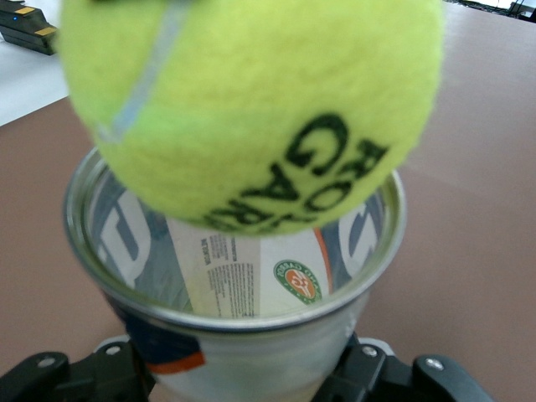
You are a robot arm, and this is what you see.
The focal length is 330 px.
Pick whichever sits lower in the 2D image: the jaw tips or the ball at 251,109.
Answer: The jaw tips are lower in the 2D image.
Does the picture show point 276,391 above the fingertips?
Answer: No.
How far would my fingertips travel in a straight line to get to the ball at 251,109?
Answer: 13.4 centimeters in a straight line.
